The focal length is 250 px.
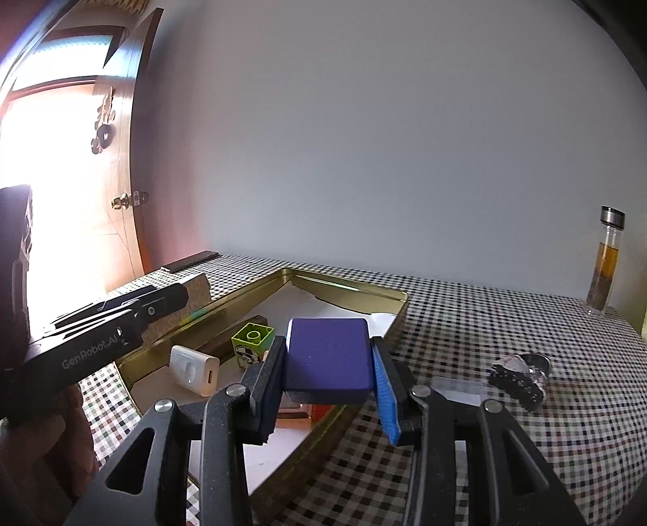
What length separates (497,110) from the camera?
0.984 feet

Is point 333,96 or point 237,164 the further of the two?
point 237,164

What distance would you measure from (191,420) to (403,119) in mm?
512

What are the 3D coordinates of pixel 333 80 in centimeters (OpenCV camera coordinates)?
(1.4, -42.0, 40.6)

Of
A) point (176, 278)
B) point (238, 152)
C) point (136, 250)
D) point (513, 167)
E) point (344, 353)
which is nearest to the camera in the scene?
point (344, 353)

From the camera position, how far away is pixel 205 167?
0.625 m

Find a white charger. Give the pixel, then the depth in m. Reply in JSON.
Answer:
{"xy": [194, 370], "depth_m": 0.184}

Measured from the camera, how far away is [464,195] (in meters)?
0.392

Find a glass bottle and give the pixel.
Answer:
(607, 263)

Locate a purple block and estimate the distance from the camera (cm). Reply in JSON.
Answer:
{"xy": [328, 356], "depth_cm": 10.4}

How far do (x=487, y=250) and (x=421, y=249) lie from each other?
0.440 feet

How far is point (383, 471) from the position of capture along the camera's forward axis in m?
0.133

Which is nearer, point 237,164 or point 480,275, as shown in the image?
point 480,275

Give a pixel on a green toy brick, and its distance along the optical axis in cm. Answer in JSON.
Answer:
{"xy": [253, 342], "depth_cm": 21.8}

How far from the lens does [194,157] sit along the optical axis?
2.070 feet

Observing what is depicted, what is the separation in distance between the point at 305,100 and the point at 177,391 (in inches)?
22.52

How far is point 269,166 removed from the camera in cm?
54.0

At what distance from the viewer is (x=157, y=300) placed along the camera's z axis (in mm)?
127

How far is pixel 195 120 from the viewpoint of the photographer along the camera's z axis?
1.917 ft

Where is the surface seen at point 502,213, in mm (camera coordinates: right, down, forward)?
(328, -120, 370)

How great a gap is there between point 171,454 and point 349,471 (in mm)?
138
